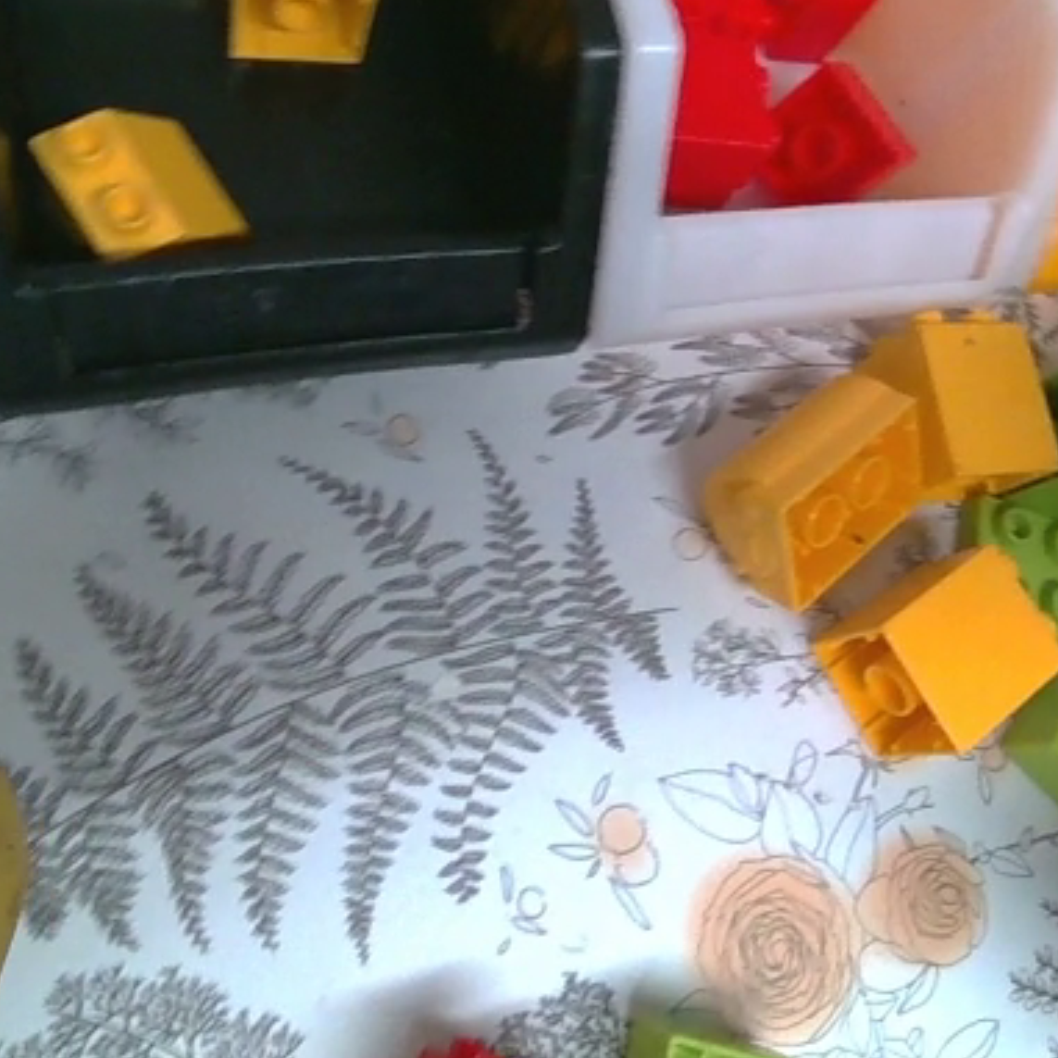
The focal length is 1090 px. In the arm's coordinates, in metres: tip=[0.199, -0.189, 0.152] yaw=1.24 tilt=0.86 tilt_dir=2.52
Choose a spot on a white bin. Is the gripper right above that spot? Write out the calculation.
White bin: at (981, 48)
Where the gripper would land: (339, 819)
Error right in the picture ≈ 0.140 m
Error up in the picture ≈ 0.175 m
Picture right, in the arm's axes = (cos(yaw), sin(yaw)) = (cos(1.24), sin(1.24)) = (0.325, 0.946)
Picture up, in the arm's axes = (-sin(yaw), cos(yaw)) = (-0.946, 0.325)
Move = error right × picture right + error up × picture up = 0.140 × (0.325, 0.946) + 0.175 × (-0.946, 0.325) = (-0.120, 0.189) m
Goal = tip + move = (0.199, -0.189) + (-0.120, 0.189) = (0.079, 0.000) m
Distance to move = √((-0.120)² + 0.189²) = 0.224 m
Lined up (within 0.02 m)? 0.224 ≥ 0.02, so no
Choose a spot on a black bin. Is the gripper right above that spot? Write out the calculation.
Black bin: at (420, 187)
Where the gripper would land: (339, 819)
Error right in the picture ≈ 0.012 m
Error up in the picture ≈ 0.145 m
Picture right, in the arm's axes = (cos(yaw), sin(yaw)) = (cos(1.24), sin(1.24)) = (0.325, 0.946)
Picture up, in the arm's axes = (-sin(yaw), cos(yaw)) = (-0.946, 0.325)
Move = error right × picture right + error up × picture up = 0.012 × (0.325, 0.946) + 0.145 × (-0.946, 0.325) = (-0.133, 0.058) m
Goal = tip + move = (0.199, -0.189) + (-0.133, 0.058) = (0.066, -0.131) m
Distance to move = √((-0.133)² + 0.058²) = 0.145 m
Lined up (within 0.02 m)? 0.145 ≥ 0.02, so no
